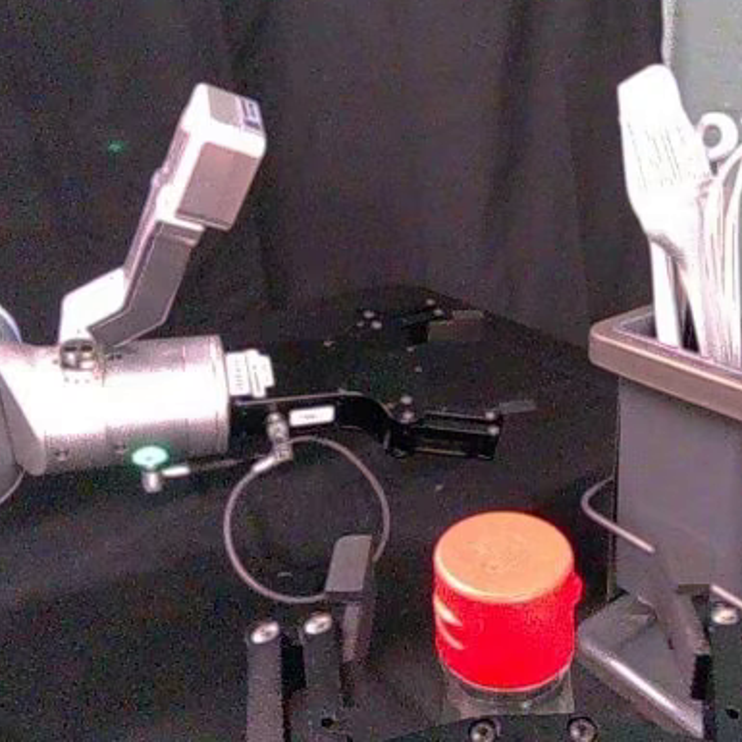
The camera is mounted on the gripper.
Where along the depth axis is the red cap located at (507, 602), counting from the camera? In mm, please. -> Its depth is about 145 mm.
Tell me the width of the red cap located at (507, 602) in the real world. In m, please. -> Best guess: 0.030 m.
